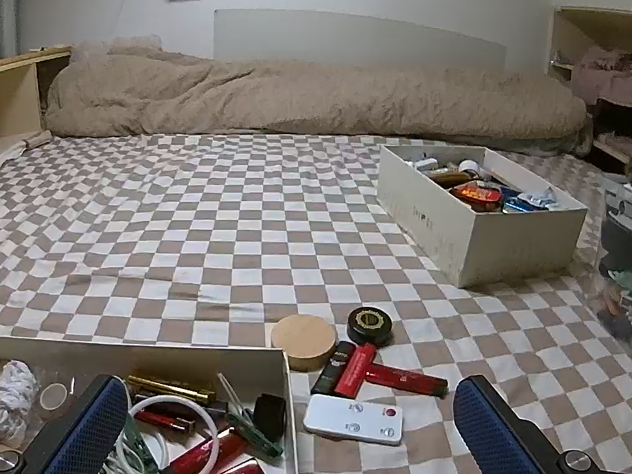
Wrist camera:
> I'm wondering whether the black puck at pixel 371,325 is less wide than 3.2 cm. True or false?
False.
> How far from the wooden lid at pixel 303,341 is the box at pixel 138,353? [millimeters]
159
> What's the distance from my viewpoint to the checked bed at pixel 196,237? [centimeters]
58.1
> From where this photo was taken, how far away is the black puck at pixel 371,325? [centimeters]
39.6
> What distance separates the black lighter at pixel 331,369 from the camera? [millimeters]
354
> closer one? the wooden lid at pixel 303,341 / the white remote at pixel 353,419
white remote
